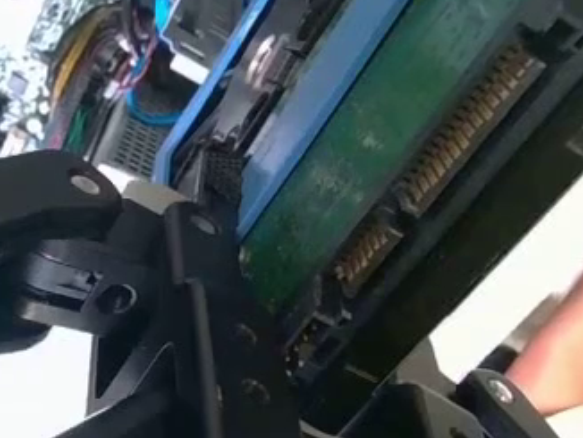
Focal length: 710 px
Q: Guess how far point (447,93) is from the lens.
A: 9.7 centimeters.
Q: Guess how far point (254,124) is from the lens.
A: 15.6 centimeters.
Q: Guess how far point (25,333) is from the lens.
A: 9.9 centimeters.
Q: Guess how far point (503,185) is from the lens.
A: 9.3 centimeters.
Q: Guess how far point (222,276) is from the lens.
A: 10.0 centimeters.
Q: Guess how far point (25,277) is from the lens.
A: 9.7 centimeters.
